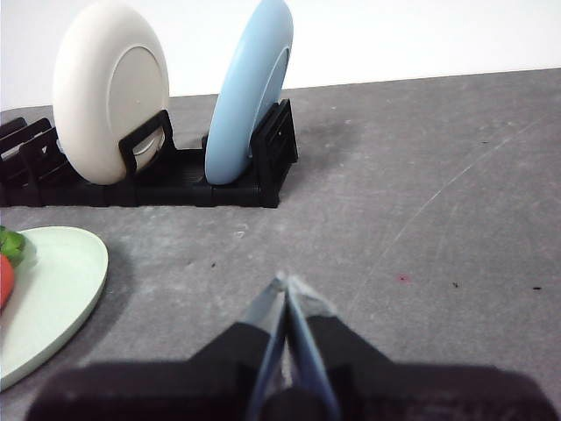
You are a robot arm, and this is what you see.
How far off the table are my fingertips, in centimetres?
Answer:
approximately 13.1 centimetres
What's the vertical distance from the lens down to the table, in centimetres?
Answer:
approximately 22.4 centimetres
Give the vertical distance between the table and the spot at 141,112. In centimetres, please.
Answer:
approximately 9.0 centimetres
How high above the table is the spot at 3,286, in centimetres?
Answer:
approximately 2.7 centimetres
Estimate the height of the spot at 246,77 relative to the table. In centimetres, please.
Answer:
approximately 14.1 centimetres
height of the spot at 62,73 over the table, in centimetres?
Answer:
approximately 16.4 centimetres
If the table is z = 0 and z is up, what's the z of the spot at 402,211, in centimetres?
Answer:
approximately 0.0 centimetres
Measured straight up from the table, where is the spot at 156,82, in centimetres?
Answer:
approximately 11.3 centimetres
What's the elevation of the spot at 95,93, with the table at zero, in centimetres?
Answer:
approximately 13.9 centimetres
